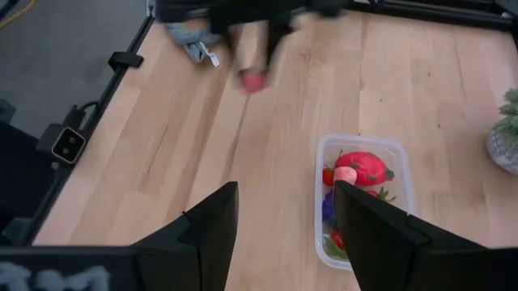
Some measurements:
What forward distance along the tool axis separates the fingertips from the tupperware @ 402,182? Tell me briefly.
0.207 m along the approach axis.
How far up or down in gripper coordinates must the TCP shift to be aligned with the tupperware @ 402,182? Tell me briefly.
Shift 0.106 m down.
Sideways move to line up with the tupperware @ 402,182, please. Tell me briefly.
0.174 m right to line up with the tupperware @ 402,182.
